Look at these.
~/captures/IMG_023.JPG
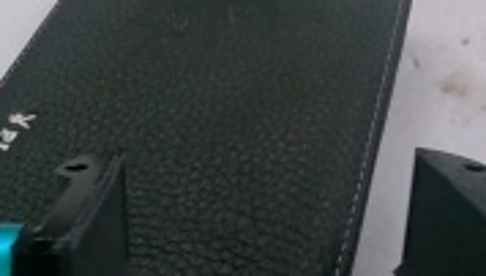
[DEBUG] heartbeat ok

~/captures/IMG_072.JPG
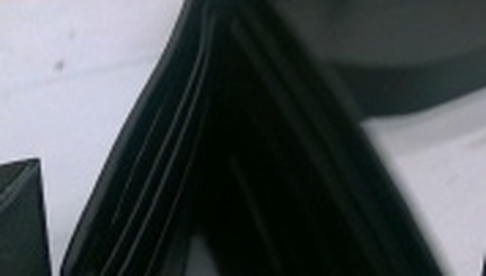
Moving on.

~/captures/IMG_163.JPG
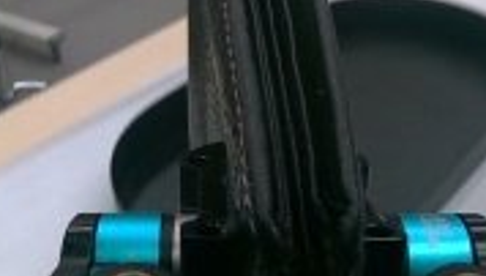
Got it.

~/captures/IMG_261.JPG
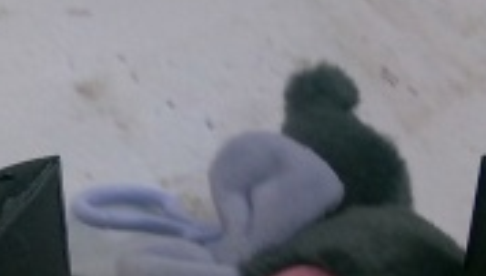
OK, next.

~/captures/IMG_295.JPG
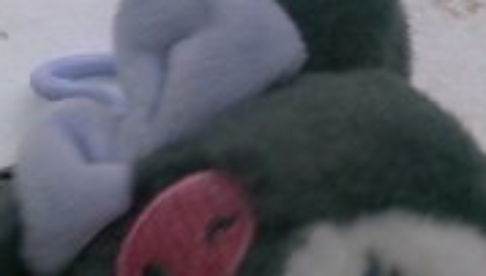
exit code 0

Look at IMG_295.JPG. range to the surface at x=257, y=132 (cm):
7.0
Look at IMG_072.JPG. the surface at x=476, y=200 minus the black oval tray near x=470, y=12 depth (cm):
-15.8
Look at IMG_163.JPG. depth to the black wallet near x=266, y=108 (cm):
7.6
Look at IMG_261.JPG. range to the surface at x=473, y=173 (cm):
19.7
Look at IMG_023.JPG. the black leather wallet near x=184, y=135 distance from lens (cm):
13.7
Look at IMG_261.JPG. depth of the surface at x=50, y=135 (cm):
17.2
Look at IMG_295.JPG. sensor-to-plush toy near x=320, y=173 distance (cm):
6.7
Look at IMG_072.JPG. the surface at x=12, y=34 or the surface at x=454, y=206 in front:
surface at x=454, y=206
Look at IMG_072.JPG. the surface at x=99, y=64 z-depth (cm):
31.1
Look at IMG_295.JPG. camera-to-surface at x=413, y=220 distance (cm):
6.6
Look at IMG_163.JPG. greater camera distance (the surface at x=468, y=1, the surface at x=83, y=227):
surface at x=468, y=1
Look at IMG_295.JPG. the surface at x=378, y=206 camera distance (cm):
6.6
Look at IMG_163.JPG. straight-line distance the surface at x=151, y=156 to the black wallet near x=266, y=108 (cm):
26.2
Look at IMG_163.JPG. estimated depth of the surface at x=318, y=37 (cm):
7.6
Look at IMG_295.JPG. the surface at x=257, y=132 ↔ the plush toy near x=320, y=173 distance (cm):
0.9
